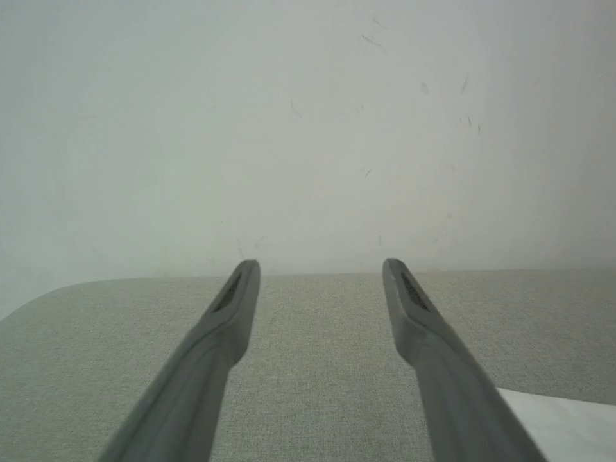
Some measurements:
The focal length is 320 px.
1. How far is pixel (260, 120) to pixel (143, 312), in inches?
Close to 12.4 in.
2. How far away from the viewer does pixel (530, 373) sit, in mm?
Roughly 260 mm.
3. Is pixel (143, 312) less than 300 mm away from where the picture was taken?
No.
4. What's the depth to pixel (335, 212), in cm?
Around 55.7 cm.
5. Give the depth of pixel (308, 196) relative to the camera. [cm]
Around 54.7 cm.
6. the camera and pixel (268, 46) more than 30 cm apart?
Yes.
